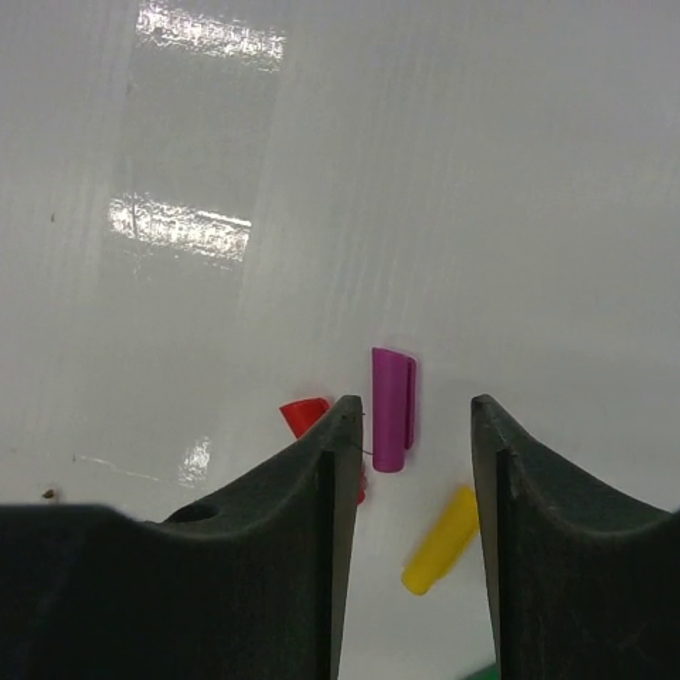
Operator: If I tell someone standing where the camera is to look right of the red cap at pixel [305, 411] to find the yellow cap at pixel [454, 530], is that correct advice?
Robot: yes
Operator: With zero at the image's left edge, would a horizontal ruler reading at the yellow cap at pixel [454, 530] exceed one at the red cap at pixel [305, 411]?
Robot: yes
